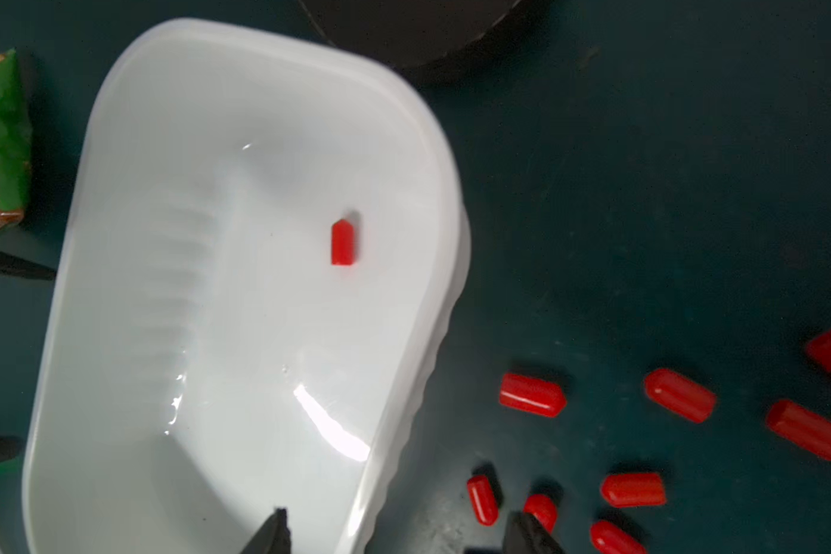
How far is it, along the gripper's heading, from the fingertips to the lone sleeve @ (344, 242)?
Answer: 0.120 meters
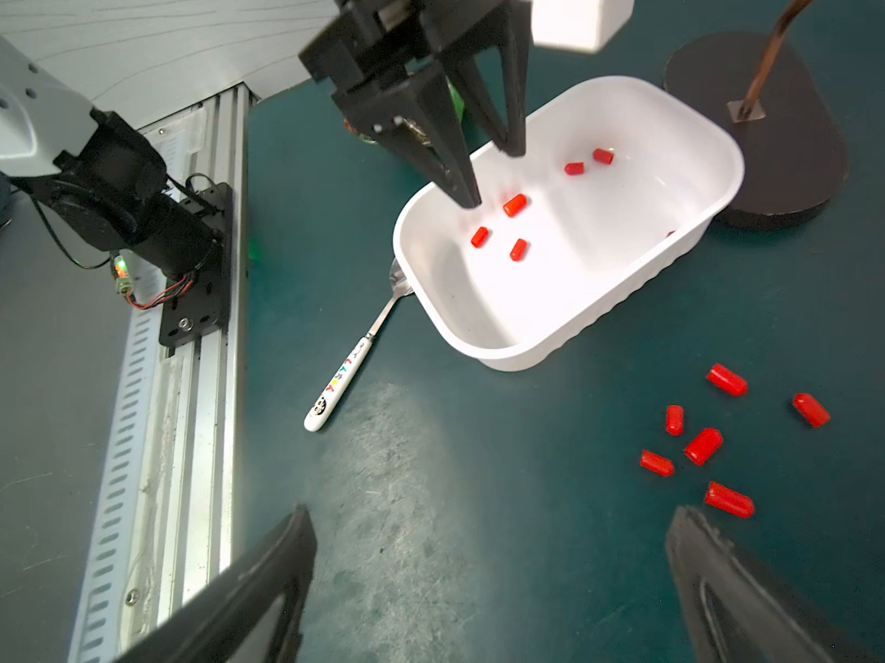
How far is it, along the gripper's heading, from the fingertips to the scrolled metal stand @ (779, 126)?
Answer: 0.308 meters
